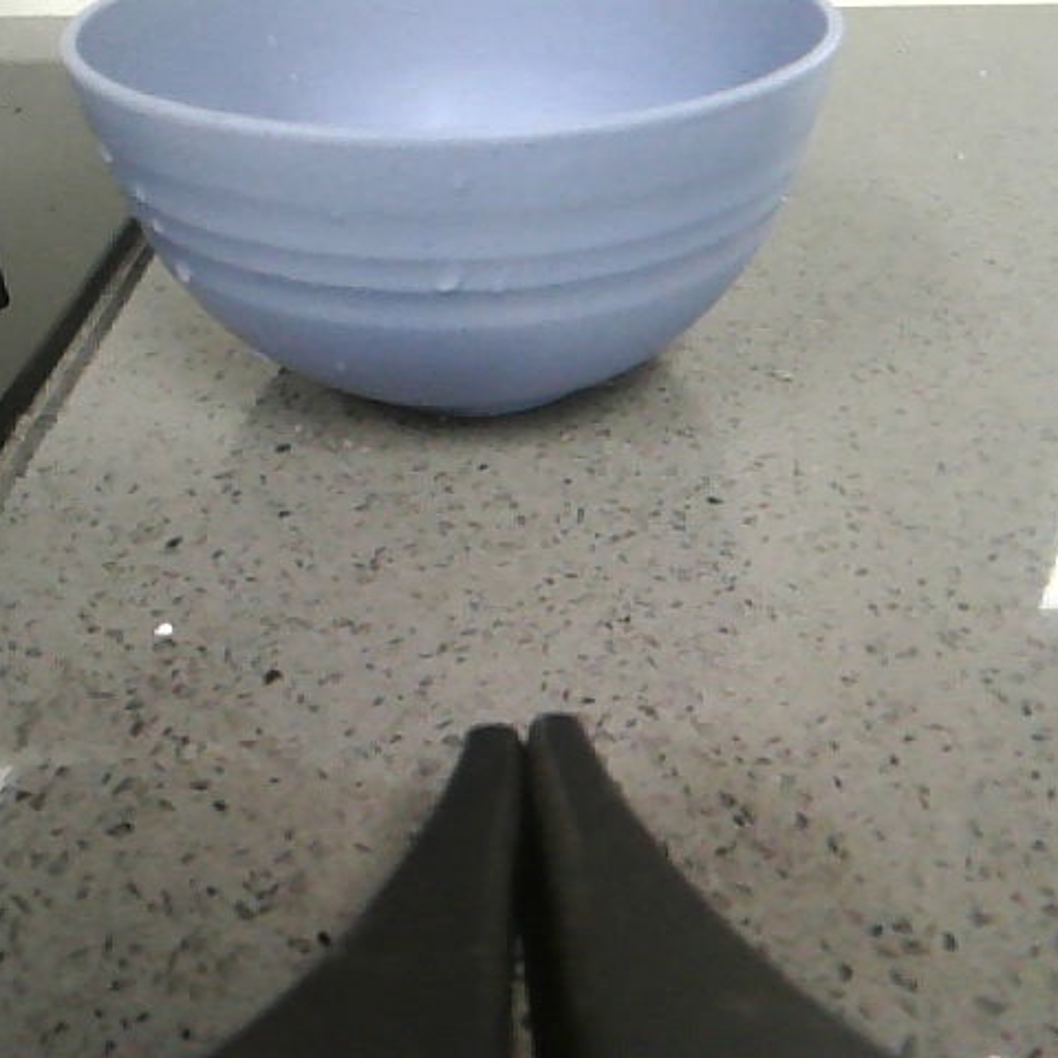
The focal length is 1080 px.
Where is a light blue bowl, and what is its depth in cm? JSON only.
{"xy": [468, 208], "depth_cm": 15.7}
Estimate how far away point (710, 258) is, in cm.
19.3
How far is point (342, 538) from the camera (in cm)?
20.2
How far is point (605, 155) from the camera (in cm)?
15.8
